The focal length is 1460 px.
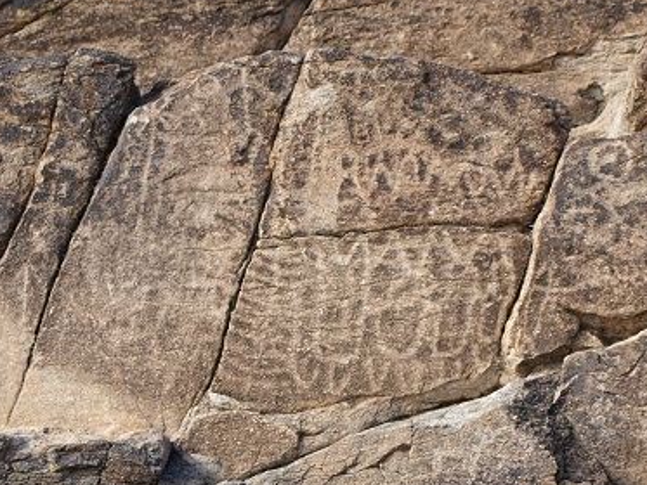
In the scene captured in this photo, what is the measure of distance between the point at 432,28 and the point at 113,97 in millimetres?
1284

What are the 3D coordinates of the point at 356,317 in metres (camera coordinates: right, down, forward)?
(0.11, 0.24, 4.64)

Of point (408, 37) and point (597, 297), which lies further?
point (408, 37)

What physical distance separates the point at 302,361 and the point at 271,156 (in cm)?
73

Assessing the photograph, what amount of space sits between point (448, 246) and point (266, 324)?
0.64 metres

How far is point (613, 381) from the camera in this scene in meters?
4.34

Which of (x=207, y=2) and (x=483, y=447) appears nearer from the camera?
(x=483, y=447)

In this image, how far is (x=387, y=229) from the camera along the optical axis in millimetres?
4713

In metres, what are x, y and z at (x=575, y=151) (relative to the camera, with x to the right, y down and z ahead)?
(0.80, -0.29, 4.64)

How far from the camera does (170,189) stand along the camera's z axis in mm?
4954

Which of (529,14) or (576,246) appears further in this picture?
(529,14)

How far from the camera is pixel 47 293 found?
16.2ft

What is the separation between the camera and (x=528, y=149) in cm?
472

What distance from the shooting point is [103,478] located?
14.4 ft

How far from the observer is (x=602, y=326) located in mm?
4482

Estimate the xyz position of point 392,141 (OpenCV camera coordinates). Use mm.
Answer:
(228, -333, 4802)

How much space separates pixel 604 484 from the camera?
4260 millimetres

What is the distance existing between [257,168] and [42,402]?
1.05 m

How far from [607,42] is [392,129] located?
3.76 feet

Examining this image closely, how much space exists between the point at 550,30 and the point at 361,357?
1.66m

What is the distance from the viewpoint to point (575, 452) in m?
4.31
